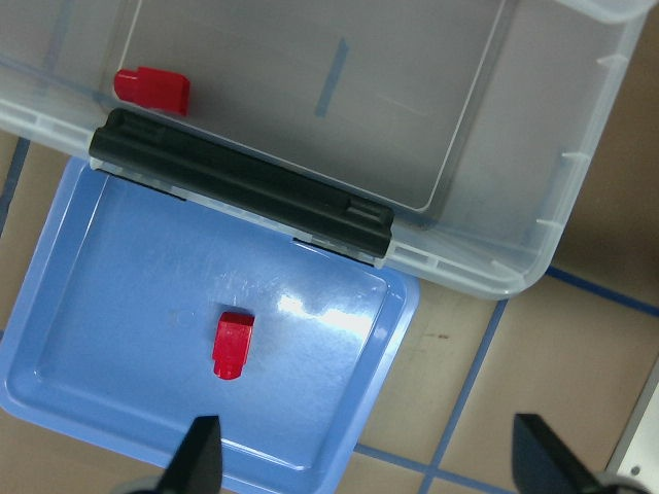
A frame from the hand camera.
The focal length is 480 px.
The spot at (230, 66) vs the spot at (176, 457): is the first one farther from the camera? (yes/no) Yes.
Give me the depth of the blue tray near (124, 310). Answer in centimetres. 44.6
What's the straight distance from the blue tray near (124, 310) over to the spot at (176, 457) in centimetres? 36.2
From the camera's point of view, is the spot at (81, 40) more than 60 centimeters away? (yes/no) No.
Let me know the depth of the spot at (182, 386). Answer in centimetres. 46.1
Measure how far the spot at (223, 462) and the spot at (230, 66) are from each other. Answer in centimetres. 37.2
